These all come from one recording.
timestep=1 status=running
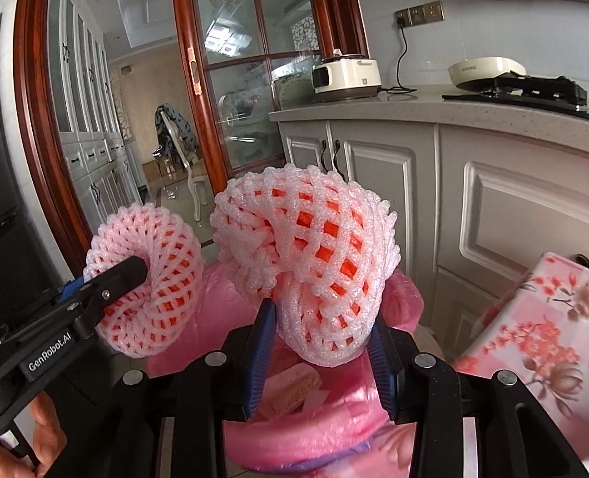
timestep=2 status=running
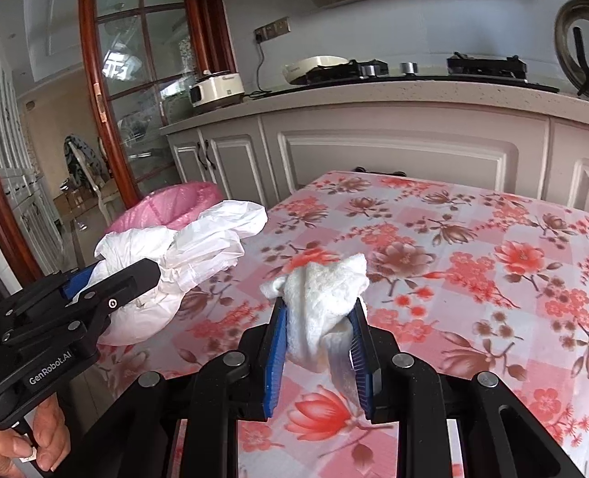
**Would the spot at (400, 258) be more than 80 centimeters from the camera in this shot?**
Nope

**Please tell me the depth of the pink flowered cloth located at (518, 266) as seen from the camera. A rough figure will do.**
It's 26 centimeters away.

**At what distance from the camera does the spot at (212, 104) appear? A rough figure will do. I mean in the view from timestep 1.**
I'd estimate 107 centimeters.

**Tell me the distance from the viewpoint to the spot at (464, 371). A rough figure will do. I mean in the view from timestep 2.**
Depth: 19 centimeters.

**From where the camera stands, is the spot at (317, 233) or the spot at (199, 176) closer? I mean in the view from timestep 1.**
Should be the spot at (317, 233).

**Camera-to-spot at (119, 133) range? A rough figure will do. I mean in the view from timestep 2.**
121 centimeters.

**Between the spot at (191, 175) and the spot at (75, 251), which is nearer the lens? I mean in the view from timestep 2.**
Pretty sure it's the spot at (191, 175).

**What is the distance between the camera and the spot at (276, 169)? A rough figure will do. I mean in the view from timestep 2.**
About 85 centimeters.

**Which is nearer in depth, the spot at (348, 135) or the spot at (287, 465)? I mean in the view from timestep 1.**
It looks like the spot at (287, 465) is nearer.

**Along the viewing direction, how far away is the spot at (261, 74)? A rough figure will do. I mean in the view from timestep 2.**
Roughly 138 centimeters from the viewpoint.

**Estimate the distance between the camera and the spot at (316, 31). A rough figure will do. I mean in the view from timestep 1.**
That's 113 centimeters.

